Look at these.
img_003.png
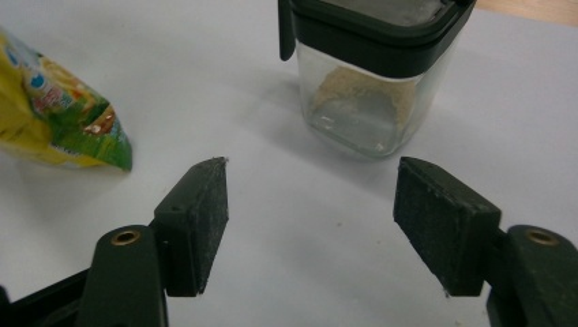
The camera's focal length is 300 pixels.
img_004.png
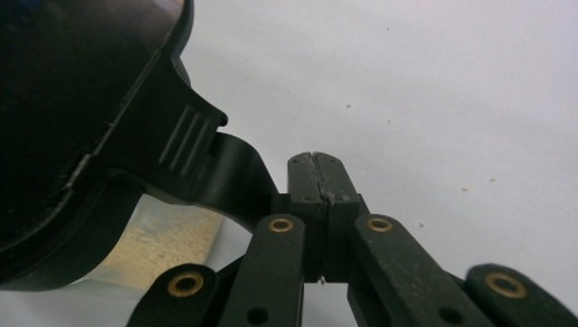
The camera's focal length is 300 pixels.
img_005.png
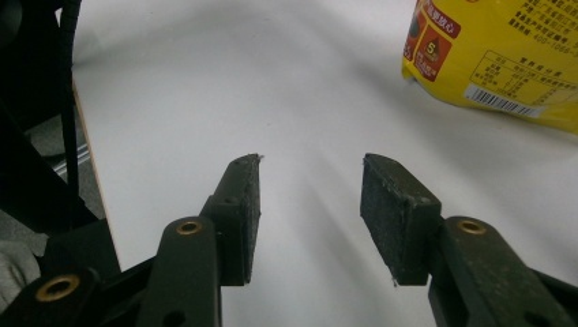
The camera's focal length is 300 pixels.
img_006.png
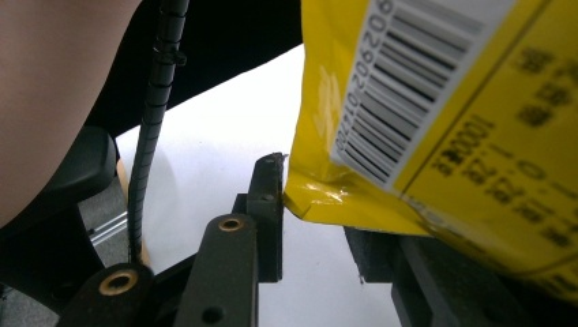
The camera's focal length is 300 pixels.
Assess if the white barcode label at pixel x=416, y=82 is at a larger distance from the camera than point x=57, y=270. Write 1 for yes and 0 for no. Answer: 0
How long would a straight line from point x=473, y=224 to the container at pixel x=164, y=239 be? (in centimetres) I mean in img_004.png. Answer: 14.0 cm
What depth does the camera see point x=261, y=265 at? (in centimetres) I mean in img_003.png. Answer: 15.5 cm
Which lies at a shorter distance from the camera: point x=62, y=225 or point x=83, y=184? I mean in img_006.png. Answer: point x=83, y=184
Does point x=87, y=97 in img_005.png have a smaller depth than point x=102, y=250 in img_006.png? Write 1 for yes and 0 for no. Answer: 1
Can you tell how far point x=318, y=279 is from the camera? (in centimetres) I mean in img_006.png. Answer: 19.8 cm
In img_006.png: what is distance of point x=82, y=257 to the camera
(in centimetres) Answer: 28.5 cm
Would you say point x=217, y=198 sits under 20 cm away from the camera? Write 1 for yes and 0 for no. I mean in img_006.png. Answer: 0
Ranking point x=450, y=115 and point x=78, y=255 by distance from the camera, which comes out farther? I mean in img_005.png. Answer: point x=78, y=255
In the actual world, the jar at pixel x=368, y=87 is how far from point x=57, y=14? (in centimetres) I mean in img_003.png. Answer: 36.2 cm
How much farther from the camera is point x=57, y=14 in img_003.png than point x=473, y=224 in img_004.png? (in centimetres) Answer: 19.4 cm
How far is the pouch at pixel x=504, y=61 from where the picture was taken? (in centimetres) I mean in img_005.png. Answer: 11.9 cm
